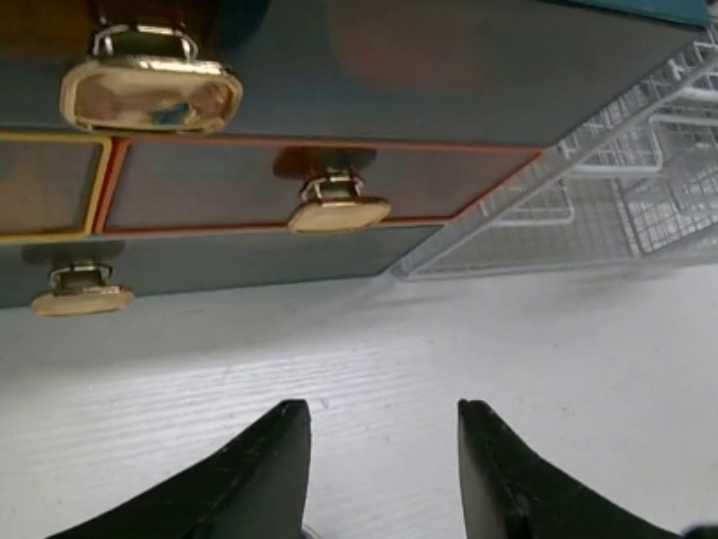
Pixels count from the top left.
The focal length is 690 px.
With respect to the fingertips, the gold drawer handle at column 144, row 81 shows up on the left side of the frame.
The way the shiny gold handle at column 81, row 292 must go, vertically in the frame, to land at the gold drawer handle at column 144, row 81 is up.
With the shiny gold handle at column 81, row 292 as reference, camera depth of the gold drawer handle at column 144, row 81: closer.
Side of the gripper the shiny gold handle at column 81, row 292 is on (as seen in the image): left
